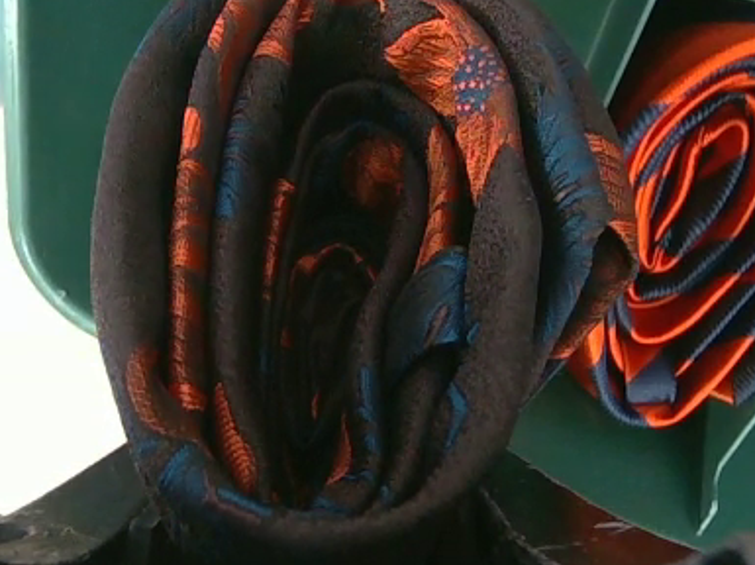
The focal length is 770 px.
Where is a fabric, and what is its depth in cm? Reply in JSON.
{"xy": [363, 228], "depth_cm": 9.9}
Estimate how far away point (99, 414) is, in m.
0.35
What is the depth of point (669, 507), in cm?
18.7
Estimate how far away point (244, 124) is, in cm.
8.4
